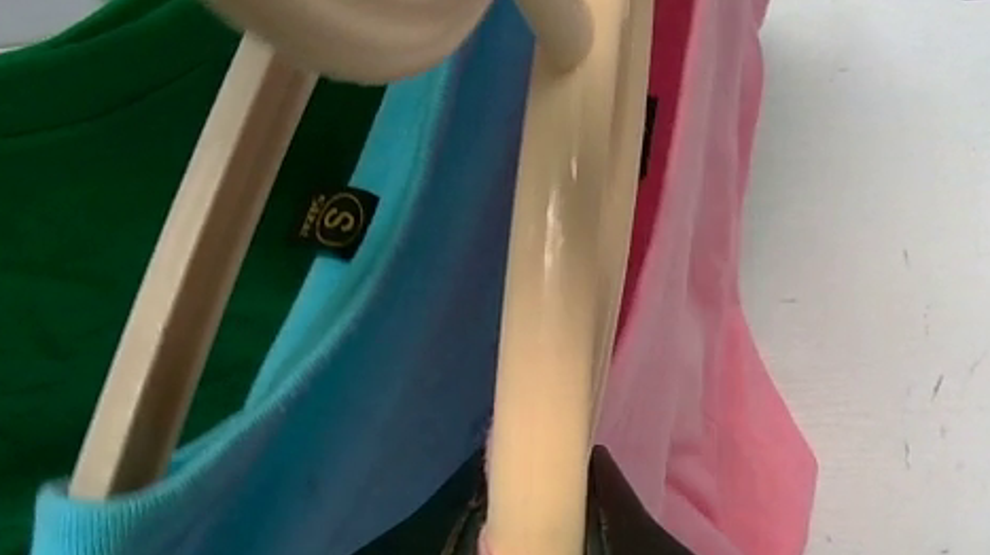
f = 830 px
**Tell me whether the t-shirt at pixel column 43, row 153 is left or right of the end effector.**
For the t-shirt at pixel column 43, row 153, it's left.

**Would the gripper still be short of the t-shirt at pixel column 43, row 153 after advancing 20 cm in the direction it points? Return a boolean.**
False

